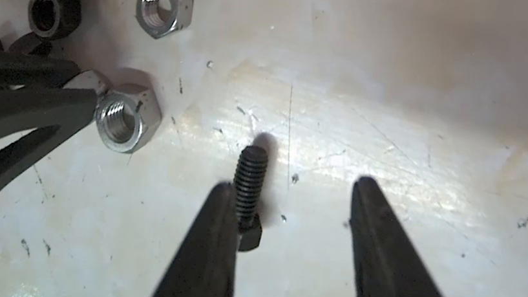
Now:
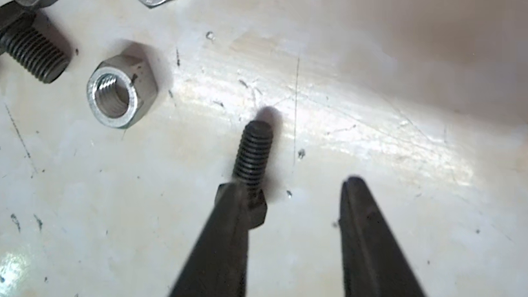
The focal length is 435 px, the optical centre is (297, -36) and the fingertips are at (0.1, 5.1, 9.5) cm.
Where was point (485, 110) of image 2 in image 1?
[466, 135]
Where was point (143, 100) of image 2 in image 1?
[147, 126]
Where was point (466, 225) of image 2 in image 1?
[452, 249]
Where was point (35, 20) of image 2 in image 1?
[51, 50]
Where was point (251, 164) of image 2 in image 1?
[247, 187]
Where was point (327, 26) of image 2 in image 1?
[318, 54]
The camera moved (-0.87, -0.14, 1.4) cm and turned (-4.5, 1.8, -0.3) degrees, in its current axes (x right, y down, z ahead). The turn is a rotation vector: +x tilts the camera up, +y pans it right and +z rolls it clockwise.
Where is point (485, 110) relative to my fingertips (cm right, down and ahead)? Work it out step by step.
In image 1: (466, 135)
Lens distortion: small
Corrected for the turn = (466, 135) rotated by (4.5, -1.8, 0.3) degrees = (445, 96)
Shift in x = 445 - 485 = -40 px
Pixels from centre = 445 - 297 = 148 px
Depth = (focal length · move right - pixels from centre · move ahead) / shift = (435 · (-0.87) - 148 · 1.4) / (-40) = (-378.45 - 207.2) / (-40) = -585.65 / (-40) = 14.6 cm
Right of the camera ≈ 6.3 cm
Down from the camera ≈ 4.6 cm
Offset = (right, down, depth) - fingertips = (6.3, 4.6, 14.6) - (0.1, 5.1, 9.5) = (6.2, -0.5, 5.1) cm
If I closed now, would that point be between the fingertips? no
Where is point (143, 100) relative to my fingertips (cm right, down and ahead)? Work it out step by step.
In image 1: (147, 126)
Lens distortion: small, but non-square pixels can throw off triangulation
Depth by eye ≈ 17.3 cm
Right of the camera ≈ -6.1 cm
Down from the camera ≈ 5.1 cm
Offset = (right, down, depth) - fingertips = (-6.1, 5.1, 17.3) - (0.1, 5.1, 9.5) = (-6.2, 0.0, 7.8) cm
If I closed now, would that point be between the fingertips? no
